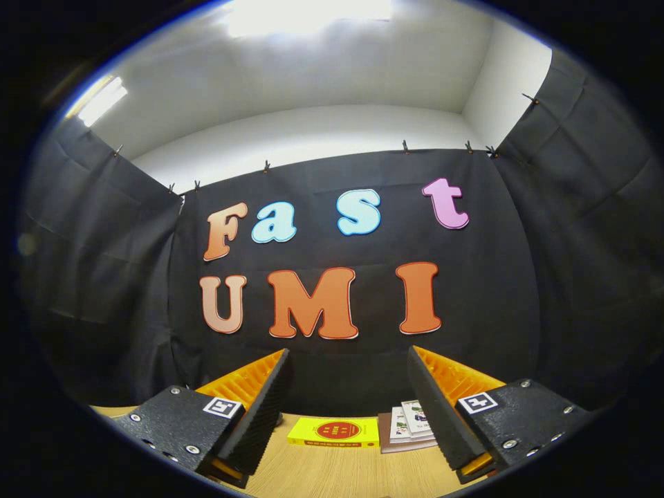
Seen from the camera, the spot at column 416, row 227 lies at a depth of 91.1 centimeters.
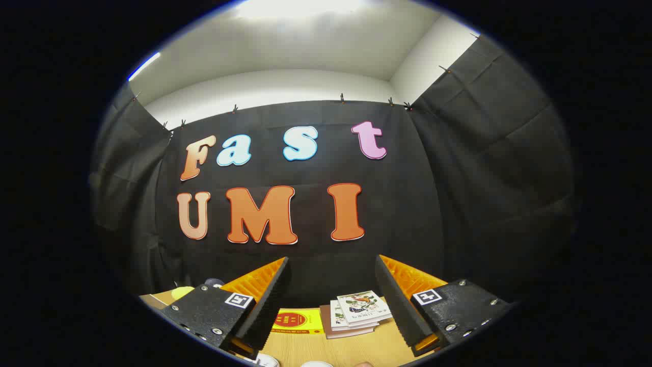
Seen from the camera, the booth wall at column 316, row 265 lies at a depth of 70.1 centimeters.
